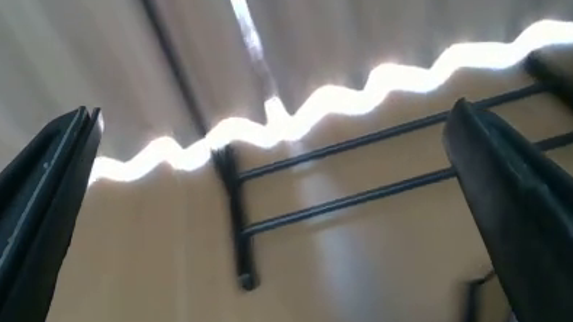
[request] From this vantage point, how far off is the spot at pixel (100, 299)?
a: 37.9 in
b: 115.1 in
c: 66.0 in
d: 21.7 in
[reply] a
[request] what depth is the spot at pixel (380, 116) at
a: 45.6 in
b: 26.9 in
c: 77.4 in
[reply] a
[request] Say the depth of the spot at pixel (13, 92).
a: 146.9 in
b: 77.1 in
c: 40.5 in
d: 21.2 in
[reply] c
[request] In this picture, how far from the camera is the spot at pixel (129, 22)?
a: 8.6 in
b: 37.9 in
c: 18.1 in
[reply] b
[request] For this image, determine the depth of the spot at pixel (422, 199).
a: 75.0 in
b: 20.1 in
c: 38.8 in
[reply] c
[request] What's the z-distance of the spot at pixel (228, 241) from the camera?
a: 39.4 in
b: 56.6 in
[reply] a
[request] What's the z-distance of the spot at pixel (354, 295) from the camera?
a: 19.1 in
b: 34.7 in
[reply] b
